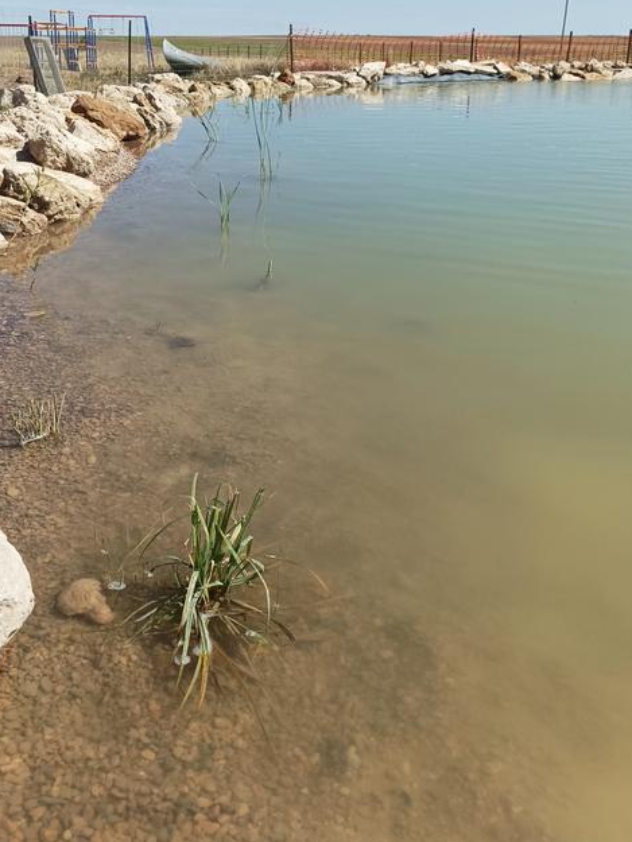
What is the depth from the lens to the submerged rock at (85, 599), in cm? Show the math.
Edge pixels: (56, 608), (111, 608)
Real span parallel to the image plane ~ 18.3 cm
Span in the image = 111 - 56 = 55 px
Focal length ~ 840 px
Distance from the camera = focal length * real span / span in the image = 840 * 18.3 / 55 = 279.5 cm
